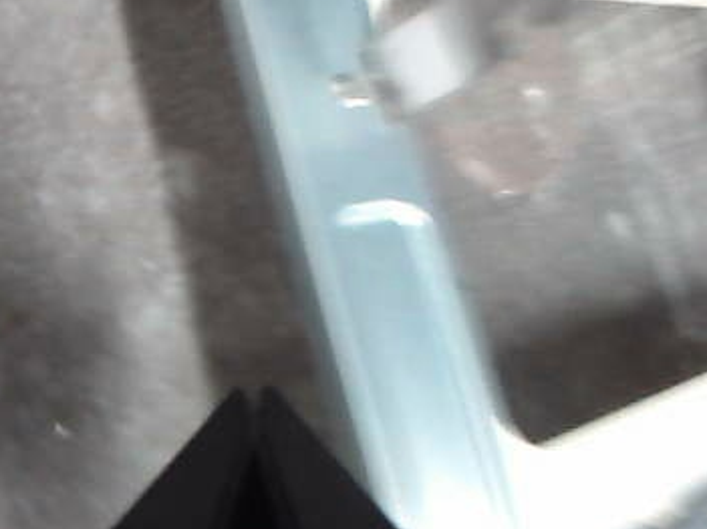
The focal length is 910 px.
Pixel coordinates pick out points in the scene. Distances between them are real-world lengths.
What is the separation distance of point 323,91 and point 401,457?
6.0 centimetres

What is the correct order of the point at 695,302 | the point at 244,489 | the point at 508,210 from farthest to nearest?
the point at 695,302
the point at 508,210
the point at 244,489

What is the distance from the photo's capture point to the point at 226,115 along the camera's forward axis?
191mm

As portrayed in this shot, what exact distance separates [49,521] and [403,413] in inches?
2.34

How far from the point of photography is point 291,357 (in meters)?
0.19

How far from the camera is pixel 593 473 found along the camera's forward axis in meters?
0.17

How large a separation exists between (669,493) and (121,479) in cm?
10.3

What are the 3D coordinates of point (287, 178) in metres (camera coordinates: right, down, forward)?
(-0.010, -0.014, 0.144)

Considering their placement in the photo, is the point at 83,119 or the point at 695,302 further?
the point at 695,302

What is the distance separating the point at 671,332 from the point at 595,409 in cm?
4.7

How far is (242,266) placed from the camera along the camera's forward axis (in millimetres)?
185

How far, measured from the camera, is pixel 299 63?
5.83 inches

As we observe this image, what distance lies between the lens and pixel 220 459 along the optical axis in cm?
10.0

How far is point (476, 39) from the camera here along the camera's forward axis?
0.514 feet

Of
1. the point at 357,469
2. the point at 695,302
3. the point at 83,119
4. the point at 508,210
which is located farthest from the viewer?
the point at 695,302

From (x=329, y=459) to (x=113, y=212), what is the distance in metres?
0.09

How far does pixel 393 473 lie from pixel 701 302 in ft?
0.61

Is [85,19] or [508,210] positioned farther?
[508,210]

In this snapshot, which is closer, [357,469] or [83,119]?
[357,469]

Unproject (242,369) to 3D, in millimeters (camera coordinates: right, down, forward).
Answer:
(-22, 20, 179)

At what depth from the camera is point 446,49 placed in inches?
6.20

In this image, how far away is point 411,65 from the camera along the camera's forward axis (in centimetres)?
16.0

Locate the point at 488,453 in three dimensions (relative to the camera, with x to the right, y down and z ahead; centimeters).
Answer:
(2.2, 3.1, 15.6)
